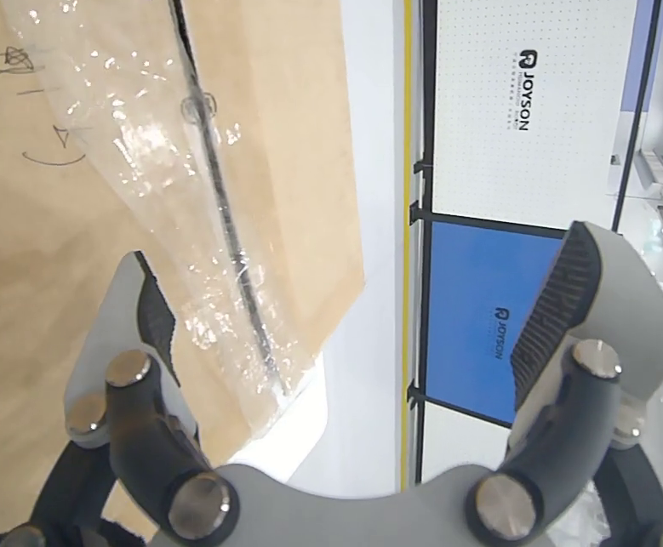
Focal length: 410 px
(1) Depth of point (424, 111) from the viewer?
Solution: 215.3 centimetres.
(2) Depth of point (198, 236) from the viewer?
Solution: 17.9 centimetres.
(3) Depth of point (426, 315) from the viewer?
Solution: 271.3 centimetres.
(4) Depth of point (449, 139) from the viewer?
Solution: 216.1 centimetres.
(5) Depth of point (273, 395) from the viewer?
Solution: 24.7 centimetres.
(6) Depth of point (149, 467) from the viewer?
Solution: 7.2 centimetres.
